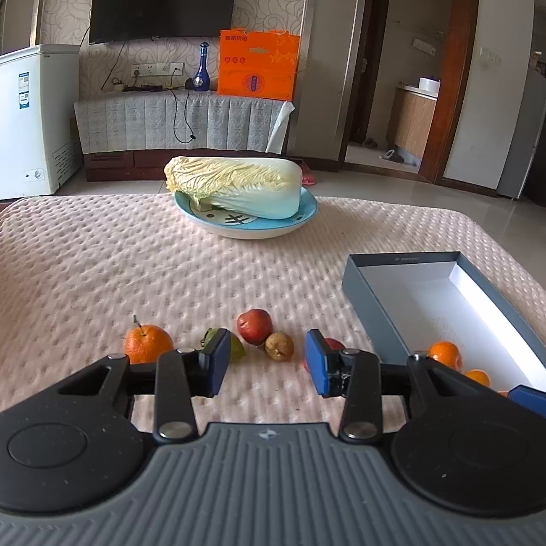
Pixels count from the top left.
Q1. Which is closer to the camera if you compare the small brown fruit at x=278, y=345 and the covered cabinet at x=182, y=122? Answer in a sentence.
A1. The small brown fruit is closer.

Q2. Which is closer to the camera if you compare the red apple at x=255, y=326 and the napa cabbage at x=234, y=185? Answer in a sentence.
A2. The red apple is closer.

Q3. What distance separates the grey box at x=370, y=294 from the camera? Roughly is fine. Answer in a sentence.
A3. It's roughly 276 mm from the lens.

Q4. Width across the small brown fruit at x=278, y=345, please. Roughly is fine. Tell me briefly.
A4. Around 24 mm, I'd say.

